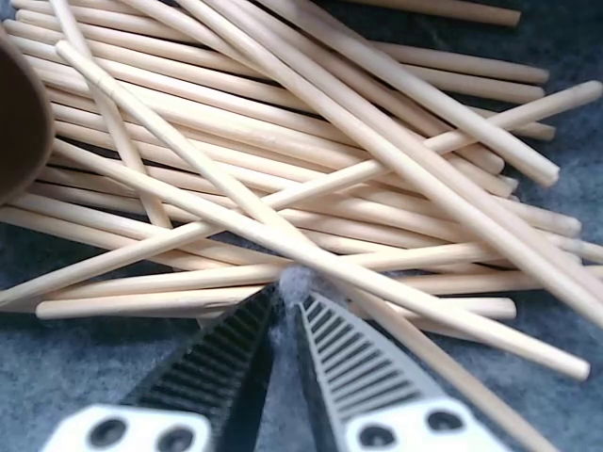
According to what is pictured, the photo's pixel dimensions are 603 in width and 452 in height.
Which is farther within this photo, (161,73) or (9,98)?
(161,73)

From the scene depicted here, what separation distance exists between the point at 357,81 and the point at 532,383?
10.4cm

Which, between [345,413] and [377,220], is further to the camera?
[377,220]

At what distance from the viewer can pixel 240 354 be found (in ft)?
0.31

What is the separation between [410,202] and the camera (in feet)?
0.41

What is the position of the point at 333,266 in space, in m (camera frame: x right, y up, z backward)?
(0.008, -0.010, -0.109)

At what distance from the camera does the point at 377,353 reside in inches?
3.53

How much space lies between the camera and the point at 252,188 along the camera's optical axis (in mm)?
135

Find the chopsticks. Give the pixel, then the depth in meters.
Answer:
(310, 159), 0.133 meters

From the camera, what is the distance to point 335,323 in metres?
0.10

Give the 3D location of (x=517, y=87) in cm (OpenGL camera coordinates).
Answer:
(6.6, 4.3, -13.1)

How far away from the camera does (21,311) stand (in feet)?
0.46

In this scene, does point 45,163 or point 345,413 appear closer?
point 345,413

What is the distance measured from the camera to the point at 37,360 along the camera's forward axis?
149mm

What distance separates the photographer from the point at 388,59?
12.5 cm

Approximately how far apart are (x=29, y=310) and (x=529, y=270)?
15.0cm

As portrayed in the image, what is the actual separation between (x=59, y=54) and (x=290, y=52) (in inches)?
2.97

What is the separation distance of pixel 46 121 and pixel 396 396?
0.12m
